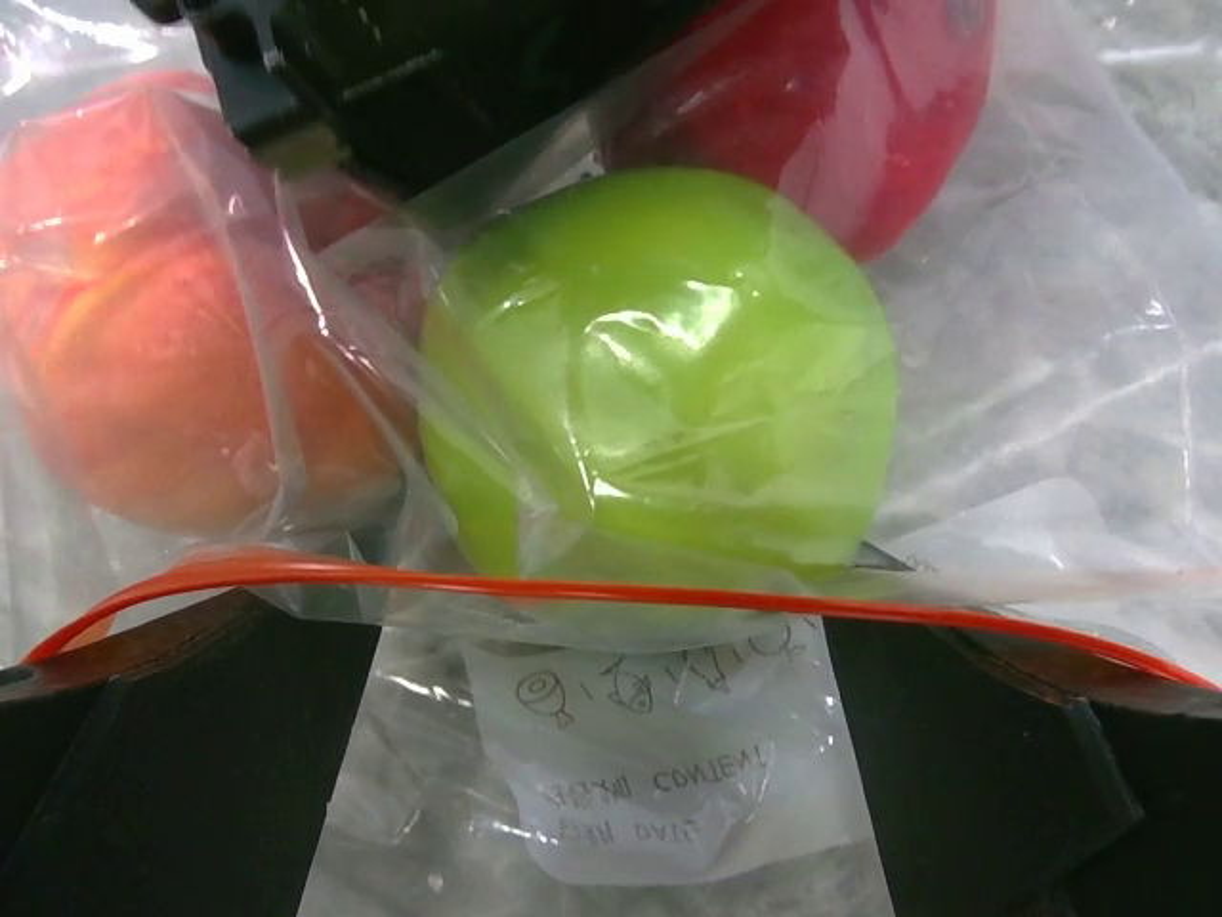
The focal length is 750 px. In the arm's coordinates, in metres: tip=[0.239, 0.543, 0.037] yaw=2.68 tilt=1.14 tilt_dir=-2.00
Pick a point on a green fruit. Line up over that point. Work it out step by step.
Green fruit: at (659, 352)
Going straight down, the gripper lands at: (599, 547)
Error right in the picture ≈ 0.014 m
Error up in the picture ≈ 0.021 m
Picture right, in the arm's axes = (cos(yaw), sin(yaw)) = (cos(2.68), sin(2.68)) = (-0.895, 0.445)
Picture up, in the arm's axes = (-sin(yaw), cos(yaw)) = (-0.445, -0.895)
Move = error right · picture right + error up · picture up = 0.014 · (-0.895, 0.445) + 0.021 · (-0.445, -0.895) = (-0.022, -0.013) m
New position = tip + move = (0.239, 0.543) + (-0.022, -0.013) = (0.217, 0.530) m
Distance to move = √((-0.022)² + (-0.013)²) = 0.026 m
Lined up already (within 0.02 m)? 0.026 ≥ 0.02, so no
